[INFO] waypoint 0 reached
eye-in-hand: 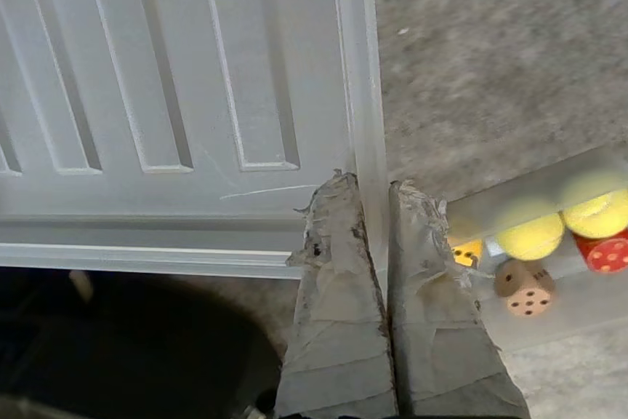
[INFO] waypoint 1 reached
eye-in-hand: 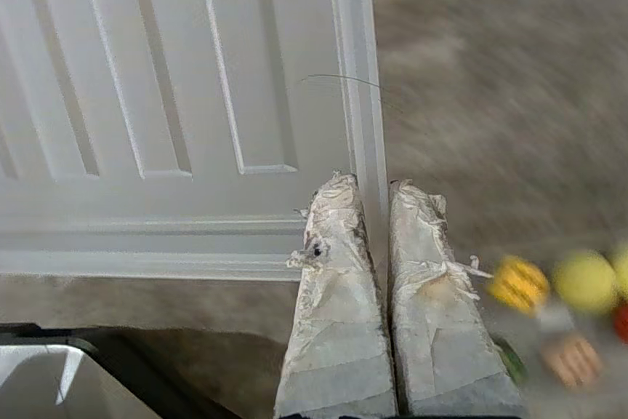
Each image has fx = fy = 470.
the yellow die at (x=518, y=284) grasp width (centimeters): 6.7
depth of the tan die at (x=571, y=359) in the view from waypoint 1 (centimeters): 54.3
